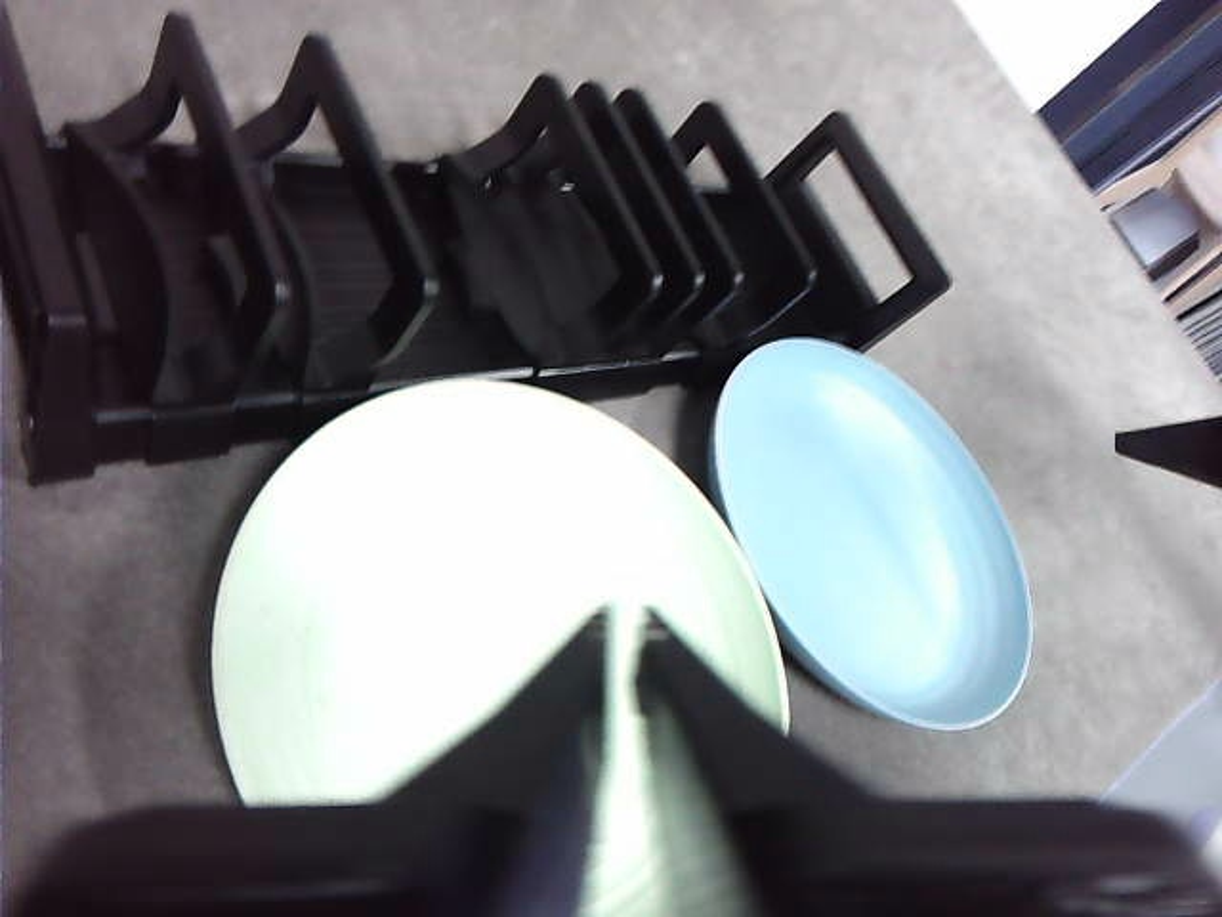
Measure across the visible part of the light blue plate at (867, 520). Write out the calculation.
Physical size ~ 19.7 cm
Opposite edges: (784, 341), (964, 727)
Size in the image = sqrt((964 - 784)**2 + (727 - 341)**2) = 426 px
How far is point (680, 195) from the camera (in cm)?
36.3
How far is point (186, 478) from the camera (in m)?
0.273
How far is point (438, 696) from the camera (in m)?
0.281
